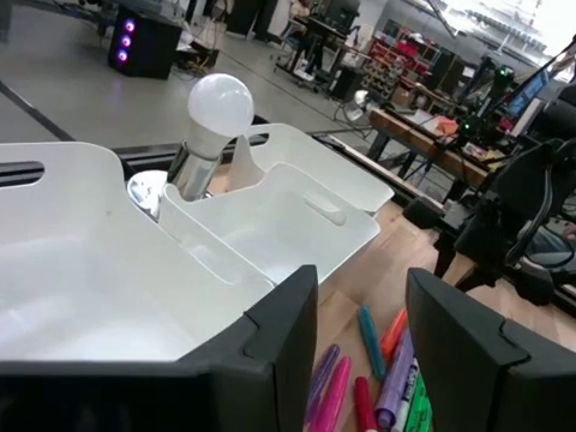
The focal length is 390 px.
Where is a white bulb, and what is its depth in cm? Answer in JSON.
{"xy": [220, 102], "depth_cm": 33.2}
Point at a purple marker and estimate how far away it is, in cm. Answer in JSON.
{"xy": [391, 395], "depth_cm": 31.1}
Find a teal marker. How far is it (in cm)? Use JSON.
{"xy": [364, 316], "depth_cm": 39.8}
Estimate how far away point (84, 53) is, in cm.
301.6
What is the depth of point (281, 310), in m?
0.08
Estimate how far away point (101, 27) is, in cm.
345.3
